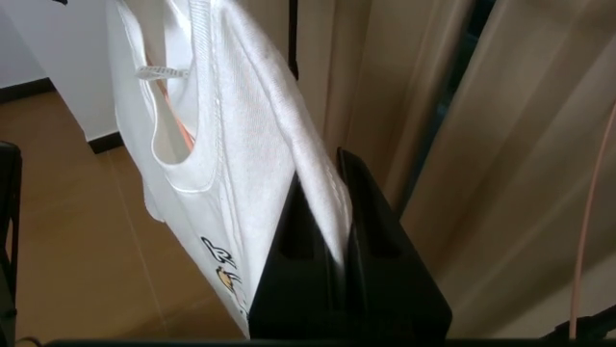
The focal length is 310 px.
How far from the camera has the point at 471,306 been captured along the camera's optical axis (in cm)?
97.0

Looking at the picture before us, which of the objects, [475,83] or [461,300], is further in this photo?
[461,300]

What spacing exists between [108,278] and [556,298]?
4.845 ft

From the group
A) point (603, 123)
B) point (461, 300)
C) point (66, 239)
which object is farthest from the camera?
point (66, 239)

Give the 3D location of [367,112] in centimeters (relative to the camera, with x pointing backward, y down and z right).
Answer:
(-96.1, -19.3, 19.0)

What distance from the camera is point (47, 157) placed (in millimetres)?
1690

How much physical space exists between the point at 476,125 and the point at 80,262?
1.535 metres

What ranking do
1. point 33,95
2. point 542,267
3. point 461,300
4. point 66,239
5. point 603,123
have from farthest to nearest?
point 33,95 > point 66,239 > point 461,300 > point 542,267 > point 603,123

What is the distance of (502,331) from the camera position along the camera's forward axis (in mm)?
806

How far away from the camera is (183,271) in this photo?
4.254ft

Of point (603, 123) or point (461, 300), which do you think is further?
point (461, 300)

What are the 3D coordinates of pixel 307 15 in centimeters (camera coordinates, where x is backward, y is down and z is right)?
(-85.8, -44.2, 0.4)

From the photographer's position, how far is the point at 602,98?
446 millimetres

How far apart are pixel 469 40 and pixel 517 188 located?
0.311 metres

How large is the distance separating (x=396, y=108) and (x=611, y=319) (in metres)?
0.670

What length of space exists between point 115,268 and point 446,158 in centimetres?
133.1

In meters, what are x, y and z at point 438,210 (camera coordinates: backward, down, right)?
(-0.901, 0.105, 0.386)

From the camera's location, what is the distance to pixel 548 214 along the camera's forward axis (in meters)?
0.627

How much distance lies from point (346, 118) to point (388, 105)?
0.164m

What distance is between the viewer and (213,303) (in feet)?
4.002

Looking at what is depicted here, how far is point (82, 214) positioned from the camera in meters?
1.448

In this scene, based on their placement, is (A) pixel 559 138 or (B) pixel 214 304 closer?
(A) pixel 559 138

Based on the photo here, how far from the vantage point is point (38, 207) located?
4.766 ft
